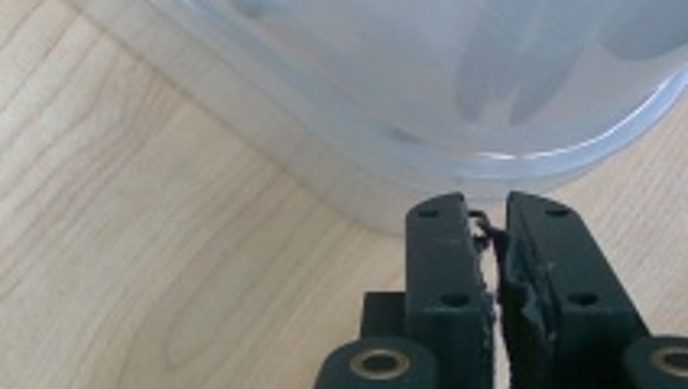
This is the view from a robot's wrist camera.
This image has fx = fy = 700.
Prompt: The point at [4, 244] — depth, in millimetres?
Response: 208 millimetres.

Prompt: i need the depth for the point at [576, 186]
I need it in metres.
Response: 0.214 metres.

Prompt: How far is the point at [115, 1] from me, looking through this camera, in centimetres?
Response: 21.8 centimetres.

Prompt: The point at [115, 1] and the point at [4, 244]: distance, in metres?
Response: 0.076 metres.

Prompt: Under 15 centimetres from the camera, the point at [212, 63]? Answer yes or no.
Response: No.

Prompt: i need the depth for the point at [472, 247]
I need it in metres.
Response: 0.101 metres.

